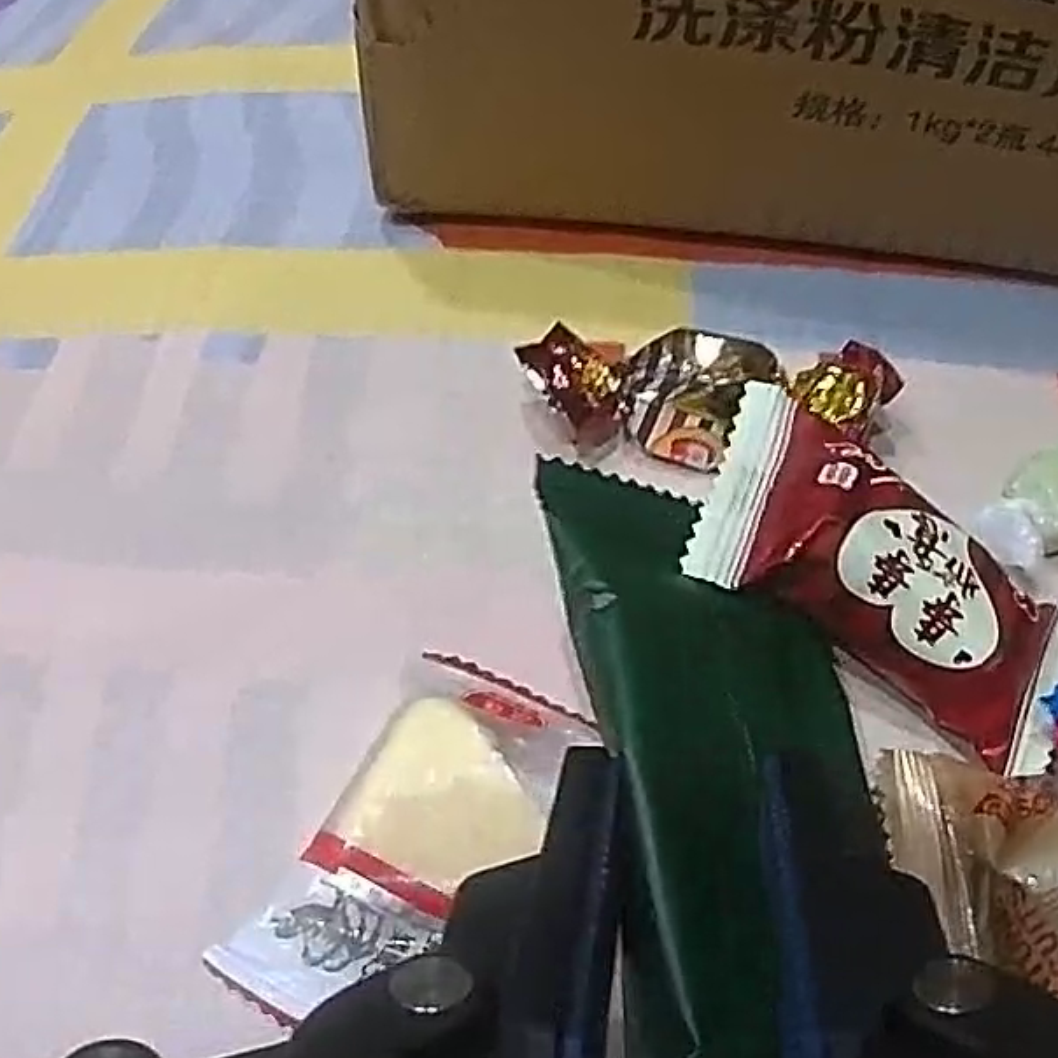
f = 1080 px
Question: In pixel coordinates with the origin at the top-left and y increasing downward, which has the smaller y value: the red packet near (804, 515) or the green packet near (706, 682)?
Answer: the red packet

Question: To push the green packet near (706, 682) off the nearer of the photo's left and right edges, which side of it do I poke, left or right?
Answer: left

